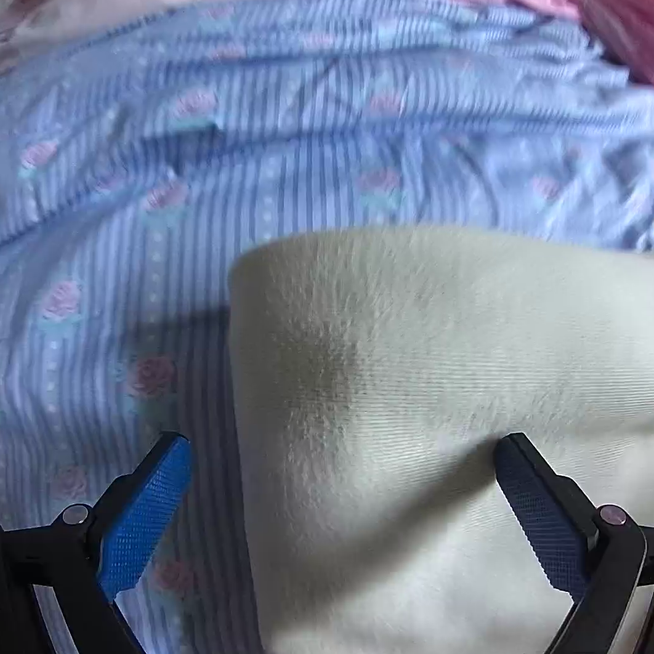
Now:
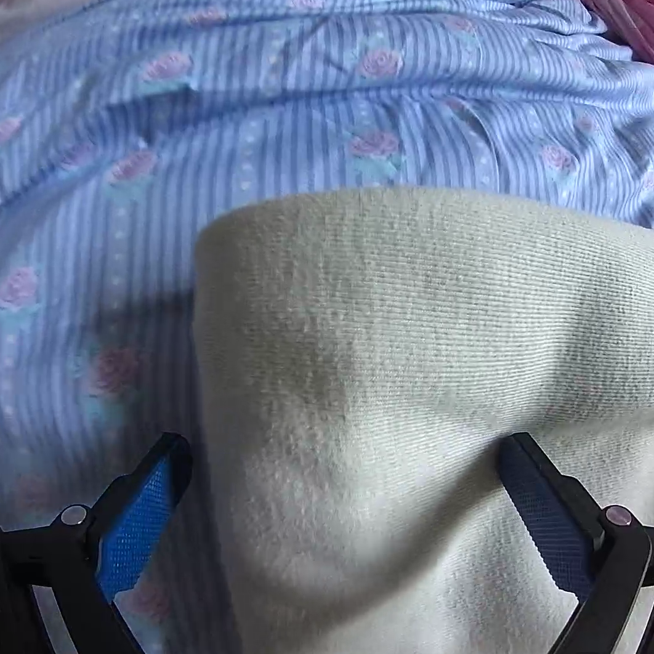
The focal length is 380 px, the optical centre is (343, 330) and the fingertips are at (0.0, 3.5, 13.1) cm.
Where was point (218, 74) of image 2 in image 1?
[241, 113]
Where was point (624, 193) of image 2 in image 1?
[609, 217]
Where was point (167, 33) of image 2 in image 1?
[191, 69]
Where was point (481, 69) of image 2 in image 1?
[477, 106]
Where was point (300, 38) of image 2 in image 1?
[313, 80]
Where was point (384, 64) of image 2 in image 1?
[388, 106]
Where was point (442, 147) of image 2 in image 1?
[438, 182]
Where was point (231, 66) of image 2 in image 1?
[252, 106]
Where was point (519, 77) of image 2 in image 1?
[512, 112]
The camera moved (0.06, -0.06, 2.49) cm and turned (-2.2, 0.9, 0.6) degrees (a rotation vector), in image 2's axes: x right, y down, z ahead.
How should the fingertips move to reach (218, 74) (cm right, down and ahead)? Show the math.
Same point in image 1: (241, 113)
Lens distortion: too large to triangulate
Depth ~ 13.9 cm
Right of the camera ~ -5.8 cm
Down from the camera ~ -11.8 cm
From the fingertips = (right, down, depth) - fingertips = (-5.8, -11.8, 13.9) - (0.0, 3.5, 13.1) = (-5.8, -15.3, 0.8) cm
If I closed now, would that point be between the fingertips? no
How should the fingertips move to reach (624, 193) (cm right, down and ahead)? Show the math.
Same point in image 1: (609, 217)
Lens distortion: too large to triangulate
Depth ~ 17.6 cm
Right of the camera ~ 17.3 cm
Down from the camera ~ -8.4 cm
From the fingertips = (right, down, depth) - fingertips = (17.3, -8.4, 17.6) - (0.0, 3.5, 13.1) = (17.3, -11.9, 4.5) cm
If I closed now, would that point be between the fingertips? no
